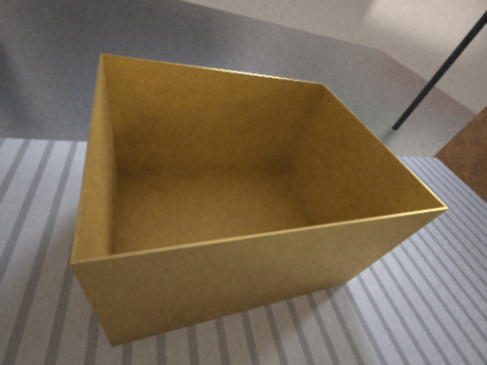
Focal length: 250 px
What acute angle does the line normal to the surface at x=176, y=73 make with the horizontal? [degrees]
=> 0
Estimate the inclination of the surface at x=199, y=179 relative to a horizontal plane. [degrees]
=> 0
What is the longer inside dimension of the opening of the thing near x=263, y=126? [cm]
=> 31
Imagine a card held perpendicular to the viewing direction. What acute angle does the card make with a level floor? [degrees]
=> 46
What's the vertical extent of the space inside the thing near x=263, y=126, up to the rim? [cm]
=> 19
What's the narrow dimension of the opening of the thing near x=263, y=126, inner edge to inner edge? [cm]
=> 25
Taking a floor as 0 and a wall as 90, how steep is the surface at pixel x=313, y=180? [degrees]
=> 90
